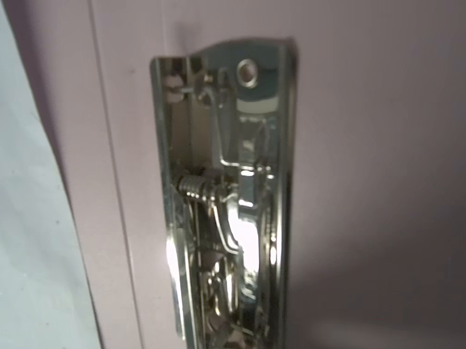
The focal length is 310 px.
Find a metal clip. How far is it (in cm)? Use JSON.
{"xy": [221, 91], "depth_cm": 7.5}
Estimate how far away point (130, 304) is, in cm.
11.8
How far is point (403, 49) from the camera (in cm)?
5.6
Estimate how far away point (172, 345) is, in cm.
11.6
